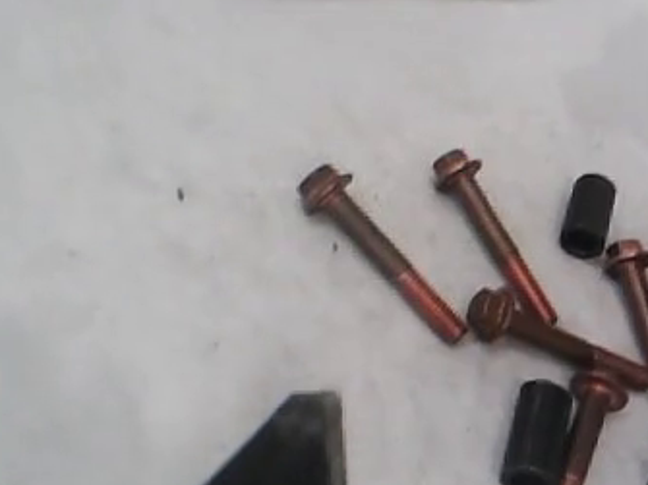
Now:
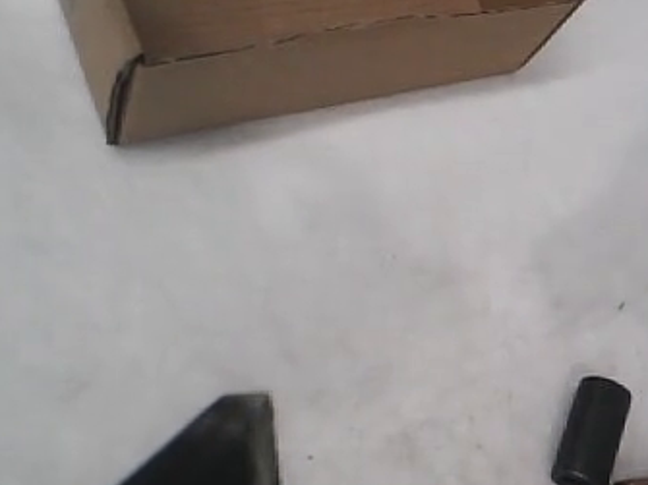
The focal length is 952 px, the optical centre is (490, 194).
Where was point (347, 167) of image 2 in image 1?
[385, 26]
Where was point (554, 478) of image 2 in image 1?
[560, 243]
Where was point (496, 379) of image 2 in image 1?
[510, 175]
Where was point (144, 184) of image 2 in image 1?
[240, 9]
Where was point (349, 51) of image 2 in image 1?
out of view
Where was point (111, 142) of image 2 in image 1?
out of view
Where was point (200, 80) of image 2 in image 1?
out of view
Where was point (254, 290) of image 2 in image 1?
[325, 87]
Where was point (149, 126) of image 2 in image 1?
out of view
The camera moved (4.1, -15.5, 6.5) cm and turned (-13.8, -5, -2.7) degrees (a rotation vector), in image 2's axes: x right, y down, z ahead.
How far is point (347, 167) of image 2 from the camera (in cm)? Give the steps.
Match in image 1: (385, 26)
Lens distortion: small
Corrected for the turn = (385, 26) rotated by (13.8, 5, 2.7) degrees = (478, -228)
Shift in y = -228 − 167 = -395 px
Pixels from centre = -228 − 194 = -422 px
Depth = (focal length × move down − pixels from centre × move ahead) / shift = (952 × (-15.5) − (-422) × 6.5) / (-395) = (-14756 − (-2743)) / (-395) = -12013 / (-395) = 30.4 cm
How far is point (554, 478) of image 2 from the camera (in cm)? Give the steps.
Match in image 1: (560, 243)
Lens distortion: small
Corrected for the turn = (560, 243) rotated by (13.8, 5, 2.7) degrees = (650, 16)
Shift in y = 16 − 478 = -462 px
Pixels from centre = 16 − 194 = -178 px
Depth = (focal length × move down − pixels from centre × move ahead) / shift = (952 × (-15.5) − (-178) × 6.5) / (-462) = (-14756 − (-1157)) / (-462) = -13599 / (-462) = 29.4 cm
